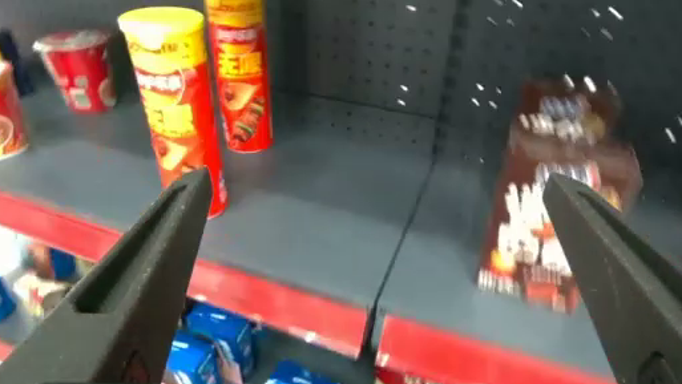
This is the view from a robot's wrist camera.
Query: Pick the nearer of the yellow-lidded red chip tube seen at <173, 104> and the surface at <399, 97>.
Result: The yellow-lidded red chip tube seen at <173, 104>.
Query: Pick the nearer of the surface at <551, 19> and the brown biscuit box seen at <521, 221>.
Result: The brown biscuit box seen at <521, 221>.
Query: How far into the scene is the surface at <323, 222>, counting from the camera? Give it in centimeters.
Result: 48.0 cm.
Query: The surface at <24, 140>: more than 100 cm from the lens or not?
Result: No.
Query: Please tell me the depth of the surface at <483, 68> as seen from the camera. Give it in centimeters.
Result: 54.8 cm.
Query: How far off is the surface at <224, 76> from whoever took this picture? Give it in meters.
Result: 0.547 m.
